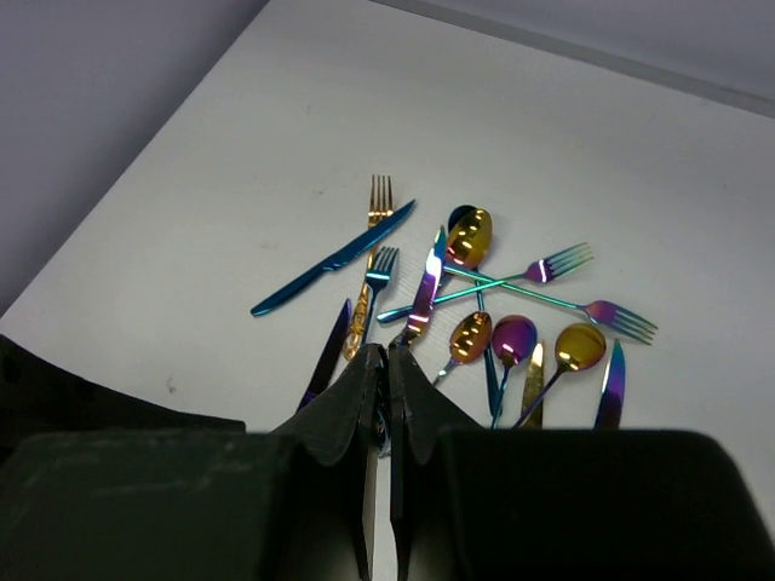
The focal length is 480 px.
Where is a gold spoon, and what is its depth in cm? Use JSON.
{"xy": [469, 339], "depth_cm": 43.8}
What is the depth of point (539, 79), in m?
0.543
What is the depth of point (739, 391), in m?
0.385
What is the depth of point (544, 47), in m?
0.561
